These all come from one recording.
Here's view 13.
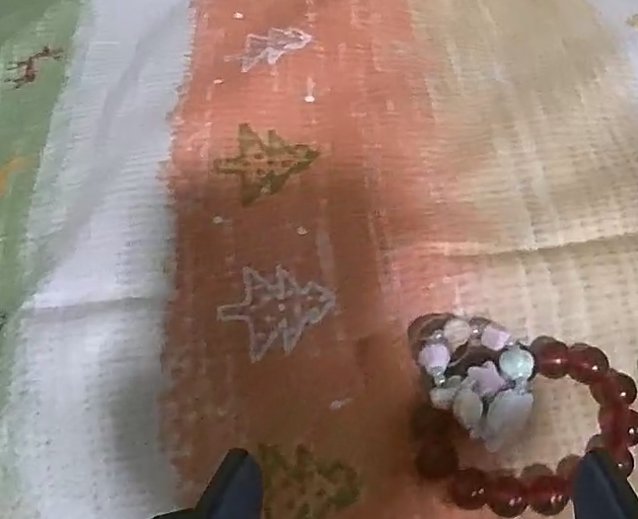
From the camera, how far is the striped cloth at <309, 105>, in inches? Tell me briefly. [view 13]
That's 10.3 inches.
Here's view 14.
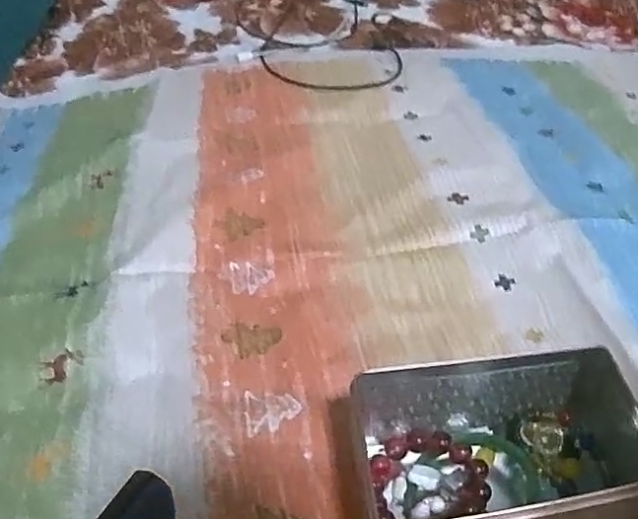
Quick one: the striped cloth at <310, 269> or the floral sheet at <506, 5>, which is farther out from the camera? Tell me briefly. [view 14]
My answer is the floral sheet.
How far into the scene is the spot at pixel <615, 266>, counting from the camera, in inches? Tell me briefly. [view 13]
I'd estimate 8.1 inches.
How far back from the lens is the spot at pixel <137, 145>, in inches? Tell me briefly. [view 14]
That's 24.4 inches.
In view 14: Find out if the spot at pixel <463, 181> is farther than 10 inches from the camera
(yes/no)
yes
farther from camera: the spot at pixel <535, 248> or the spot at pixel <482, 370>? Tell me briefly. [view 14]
The more distant is the spot at pixel <535, 248>.
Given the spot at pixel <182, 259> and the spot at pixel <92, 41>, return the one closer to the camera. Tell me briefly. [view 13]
The spot at pixel <182, 259> is closest.
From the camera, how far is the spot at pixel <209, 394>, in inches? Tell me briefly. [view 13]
7.9 inches from the camera.
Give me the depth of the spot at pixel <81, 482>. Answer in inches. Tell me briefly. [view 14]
Estimated at 12.3 inches.
